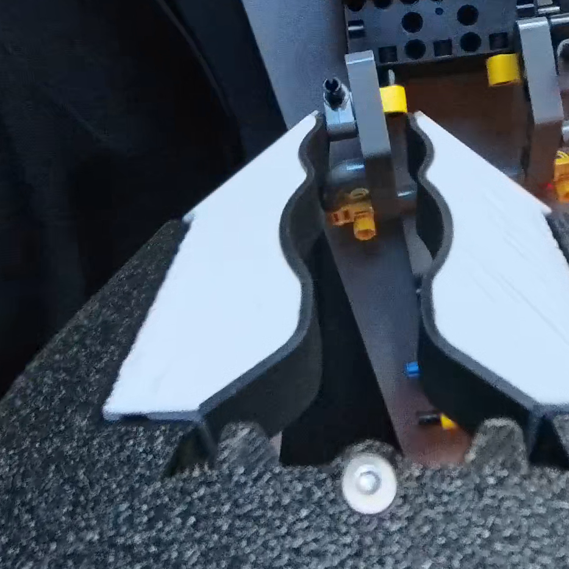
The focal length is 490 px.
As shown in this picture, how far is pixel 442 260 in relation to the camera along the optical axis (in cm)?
8.5

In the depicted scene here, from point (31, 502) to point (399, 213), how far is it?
0.369ft

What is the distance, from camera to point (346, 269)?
17.6 centimetres

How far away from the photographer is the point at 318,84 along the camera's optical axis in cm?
16.2

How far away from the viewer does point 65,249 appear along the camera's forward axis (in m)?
0.19

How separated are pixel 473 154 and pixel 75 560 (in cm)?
9.5

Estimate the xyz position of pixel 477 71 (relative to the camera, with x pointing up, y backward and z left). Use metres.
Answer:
(0.068, -0.139, -0.061)

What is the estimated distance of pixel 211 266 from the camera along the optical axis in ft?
0.29

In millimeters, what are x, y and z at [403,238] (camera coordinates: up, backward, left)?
(16, -170, -43)

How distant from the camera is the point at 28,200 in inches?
6.91

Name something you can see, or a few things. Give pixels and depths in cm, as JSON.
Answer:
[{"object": "grey beam", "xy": [371, 103], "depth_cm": 12.7}]

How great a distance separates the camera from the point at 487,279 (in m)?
0.08

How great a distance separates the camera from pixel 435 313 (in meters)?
0.07
